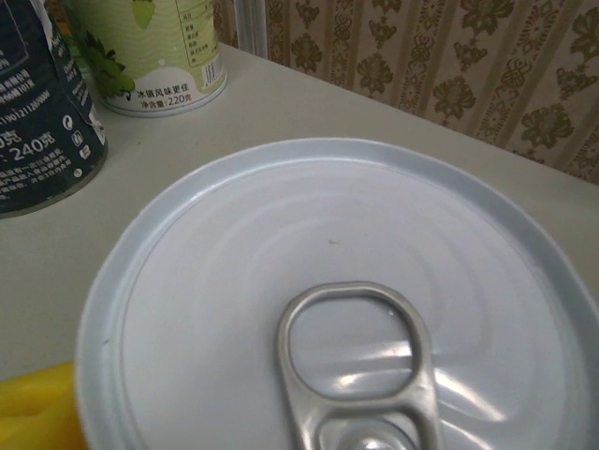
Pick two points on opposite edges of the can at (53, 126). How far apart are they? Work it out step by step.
Physical size ≈ 6.7 cm
Edge pixels: (53, 22), (53, 202)
Size in the image = 202 − 22 = 180 px
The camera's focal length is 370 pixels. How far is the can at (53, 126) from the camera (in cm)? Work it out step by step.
Depth = focal length × physical size / size in the image = 370 × 6.7 / 180 = 13.8 cm
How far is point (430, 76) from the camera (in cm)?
58.3
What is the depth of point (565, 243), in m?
0.141
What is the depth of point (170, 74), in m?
0.181
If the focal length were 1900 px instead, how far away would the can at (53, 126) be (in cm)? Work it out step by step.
Depth = focal length × physical size / size in the image = 1900 × 6.7 / 180 = 70.7 cm
